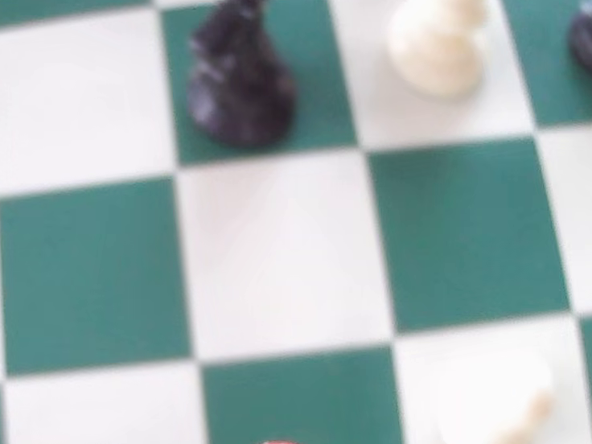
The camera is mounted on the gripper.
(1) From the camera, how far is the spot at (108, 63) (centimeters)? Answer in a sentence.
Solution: The distance between the lens and the spot at (108, 63) is 20.2 centimeters.
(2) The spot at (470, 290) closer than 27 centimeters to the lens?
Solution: Yep.
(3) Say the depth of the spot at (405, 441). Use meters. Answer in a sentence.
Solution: From where the picture was taken, the spot at (405, 441) is about 0.180 meters away.
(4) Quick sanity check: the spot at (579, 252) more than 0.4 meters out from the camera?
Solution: Nope.
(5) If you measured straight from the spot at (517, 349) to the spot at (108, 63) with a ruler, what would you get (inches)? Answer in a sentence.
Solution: Measured in 3D, the distance from the spot at (517, 349) to the spot at (108, 63) is 4.0 inches.
